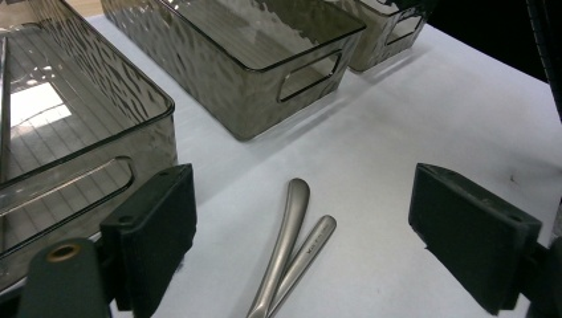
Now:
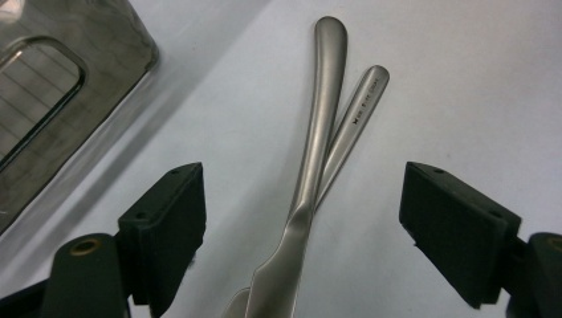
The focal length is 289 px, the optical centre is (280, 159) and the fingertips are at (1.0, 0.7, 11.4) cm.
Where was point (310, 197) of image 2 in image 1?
[267, 303]
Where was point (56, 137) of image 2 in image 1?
[86, 221]
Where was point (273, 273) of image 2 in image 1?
out of view
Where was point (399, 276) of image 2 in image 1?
out of view
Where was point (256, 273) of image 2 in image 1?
out of view
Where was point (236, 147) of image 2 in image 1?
[216, 255]
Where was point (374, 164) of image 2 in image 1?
[320, 288]
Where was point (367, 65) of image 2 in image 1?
[322, 214]
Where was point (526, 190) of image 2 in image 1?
out of view
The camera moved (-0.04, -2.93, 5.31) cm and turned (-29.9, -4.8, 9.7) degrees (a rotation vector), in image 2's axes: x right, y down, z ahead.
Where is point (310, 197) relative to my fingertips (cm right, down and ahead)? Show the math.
In image 1: (267, 303)
Lens distortion: small
Corrected for the turn = (267, 303) rotated by (29.9, 4.8, -9.7) degrees = (302, 141)
Parallax in y = 141 - 197 = -56 px
Pixels from centre = 141 - 159 = -18 px
Depth = (focal length * move down - pixels from centre * move ahead) / parallax = (289 * (-2.93) - (-18) * 5.31) / (-56) = (-846.77 - (-95.58)) / (-56) = -751.19 / (-56) = 13.4 cm
Right of the camera = (x - centre x) * depth / focal length = (310 - 280) * 13.4 / 289 = 1.4 cm
Down from the camera = (y - centre y) * depth / focal length = (197 - 159) * 13.4 / 289 = 1.8 cm
Offset = (right, down, depth) - fingertips = (1.4, 1.8, 13.4) - (1.0, 0.7, 11.4) = (0.4, 1.1, 2.0) cm
Between the fingers? no
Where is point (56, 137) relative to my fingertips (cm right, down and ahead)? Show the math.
In image 1: (86, 221)
Lens distortion: small
Corrected for the turn = (86, 221) rotated by (29.9, 4.8, -9.7) degrees = (119, 97)
Parallax in x = 119 - 56 = 63 px
Pixels from centre = 119 - 280 = -161 px
Depth = (focal length * move right - pixels from centre * move ahead) / parallax = (289 * (-0.04) - (-161) * 5.31) / 63 = (-11.56 - (-854.91)) / 63 = 843.35 / 63 = 13.4 cm
Right of the camera: about -10.6 cm
Down from the camera: about -1.0 cm
Offset = (right, down, depth) - fingertips = (-10.6, -1.0, 13.4) - (1.0, 0.7, 11.4) = (-11.6, -1.7, 2.0) cm
Between the fingers? no
